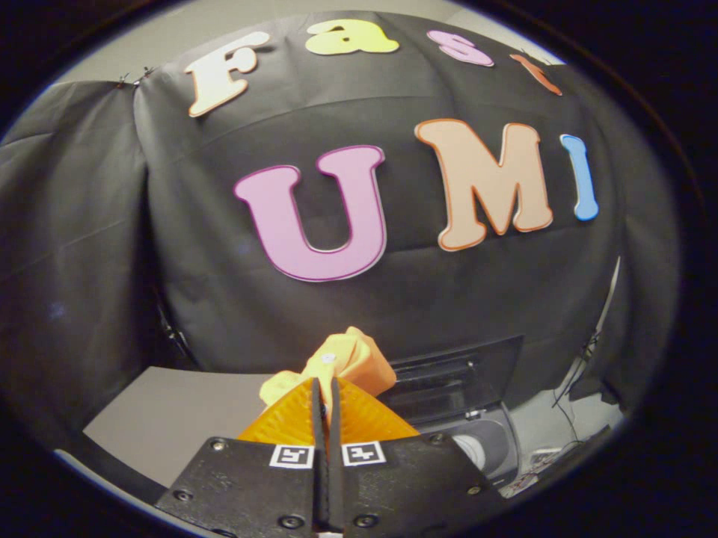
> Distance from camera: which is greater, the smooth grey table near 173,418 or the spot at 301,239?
spot at 301,239
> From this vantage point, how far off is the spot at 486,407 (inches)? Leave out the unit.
15.3
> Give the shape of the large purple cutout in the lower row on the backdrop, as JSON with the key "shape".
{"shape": "letter U"}
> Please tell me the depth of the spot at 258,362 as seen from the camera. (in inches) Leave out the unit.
23.5
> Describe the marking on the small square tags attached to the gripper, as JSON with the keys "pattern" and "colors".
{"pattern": "blocky square fiducial marker", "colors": ["black", "white"]}
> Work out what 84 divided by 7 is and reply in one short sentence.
84 divided by 7 is 12.
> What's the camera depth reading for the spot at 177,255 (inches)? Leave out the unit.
18.9
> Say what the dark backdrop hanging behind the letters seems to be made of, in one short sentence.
It seems to be made of fabric.
